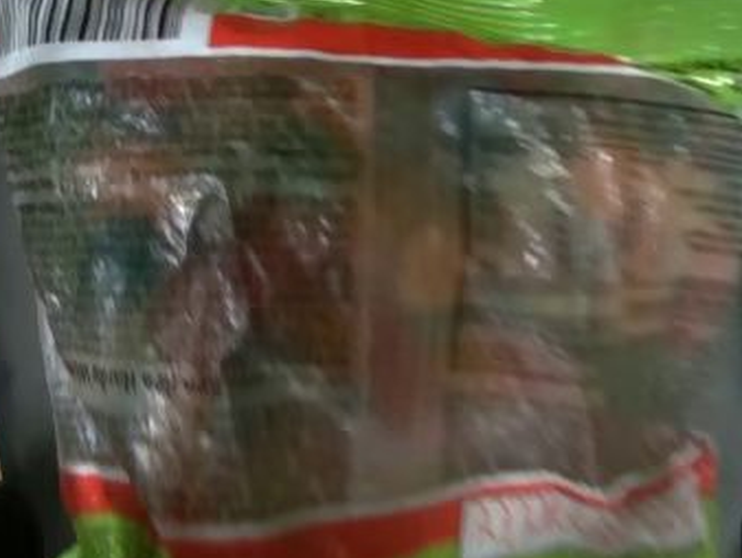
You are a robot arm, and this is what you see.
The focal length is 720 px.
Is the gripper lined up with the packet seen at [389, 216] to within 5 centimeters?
yes

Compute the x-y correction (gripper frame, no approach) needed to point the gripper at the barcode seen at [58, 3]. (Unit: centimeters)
It's 4.8 centimeters to the left and 6.1 centimeters up.

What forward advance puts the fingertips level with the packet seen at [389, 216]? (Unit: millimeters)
About 22 millimeters, forward only.

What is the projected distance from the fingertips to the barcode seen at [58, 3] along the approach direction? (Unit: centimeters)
Approximately 3.9 centimeters.

